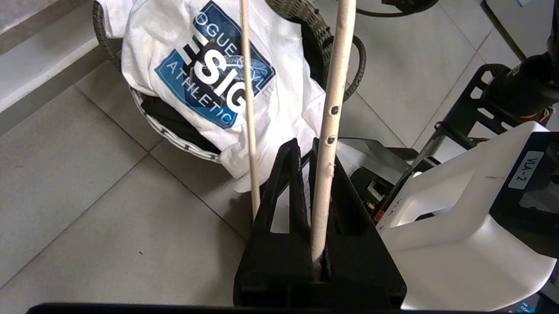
Q: Which of these is closer to the viewer: point column 140, row 86 or point column 19, row 162?
A: point column 19, row 162
B: point column 140, row 86
A: B
Q: Can you tell me whether point column 438, row 45 or the laundry basket at pixel column 315, row 28 is closer to the camera?
A: the laundry basket at pixel column 315, row 28
B: point column 438, row 45
A: A
Q: How far does the camera sit from point column 101, row 36?
A: 39.0 cm
B: 19.9 cm
C: 5.1 cm
D: 10.1 cm
A: A
